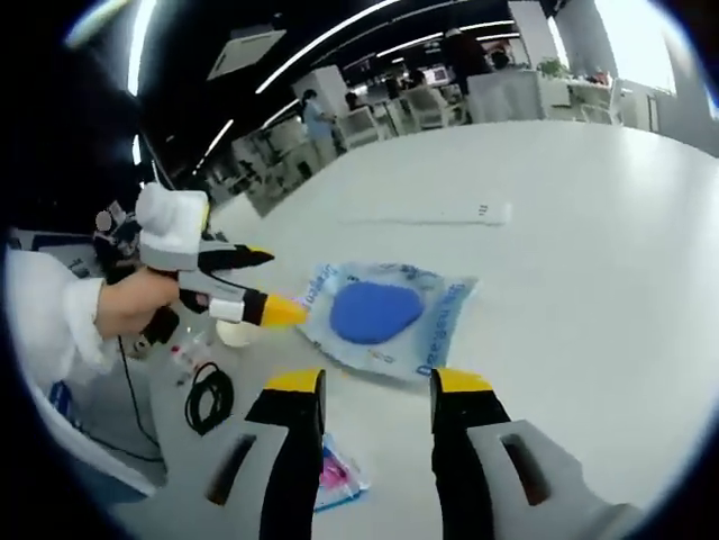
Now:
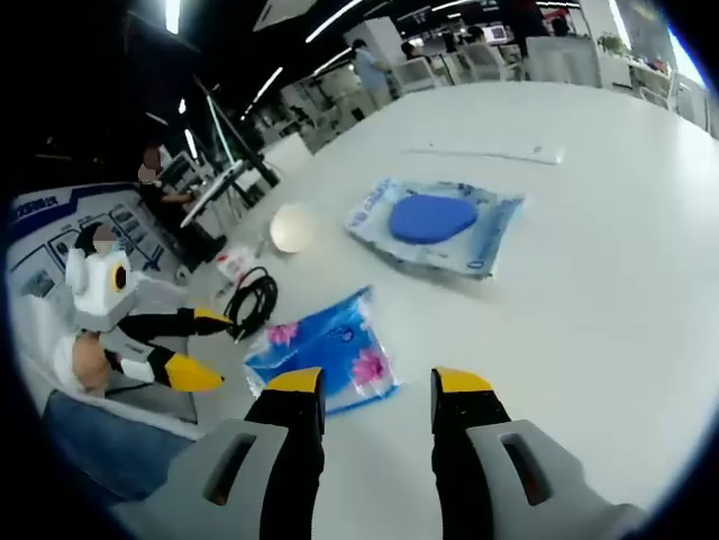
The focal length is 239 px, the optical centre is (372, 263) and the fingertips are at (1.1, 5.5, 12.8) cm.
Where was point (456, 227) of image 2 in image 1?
[401, 323]
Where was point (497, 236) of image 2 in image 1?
[444, 340]
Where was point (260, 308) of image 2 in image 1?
[218, 406]
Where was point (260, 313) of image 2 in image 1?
[219, 411]
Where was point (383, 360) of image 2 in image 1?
[345, 469]
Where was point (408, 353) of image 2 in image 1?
[368, 463]
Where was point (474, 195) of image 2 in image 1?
[419, 280]
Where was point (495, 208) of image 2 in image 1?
[442, 299]
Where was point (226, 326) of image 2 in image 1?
[189, 422]
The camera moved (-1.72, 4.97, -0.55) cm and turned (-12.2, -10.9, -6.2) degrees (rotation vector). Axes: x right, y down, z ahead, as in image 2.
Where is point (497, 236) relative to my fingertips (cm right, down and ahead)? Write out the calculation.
Same point in image 1: (444, 340)
Lens distortion: too large to triangulate
Estimated depth: about 16.7 cm
Right of the camera: about 9.7 cm
Down from the camera: about -2.0 cm
From the fingertips = (right, down, depth) - fingertips = (9.7, -2.0, 16.7) - (1.1, 5.5, 12.8) = (8.6, -7.5, 3.9) cm
Is that point where the fingertips would close? no
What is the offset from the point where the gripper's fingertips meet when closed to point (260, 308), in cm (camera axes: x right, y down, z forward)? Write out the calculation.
Same point in image 1: (218, 406)
Lens distortion: too large to triangulate
Estimated depth: about 28.7 cm
Right of the camera: about -14.9 cm
Down from the camera: about 6.1 cm
From the fingertips = (right, down, depth) - fingertips = (-14.9, 6.1, 28.7) - (1.1, 5.5, 12.8) = (-16.0, 0.6, 15.9) cm
Is that point where the fingertips would close? no
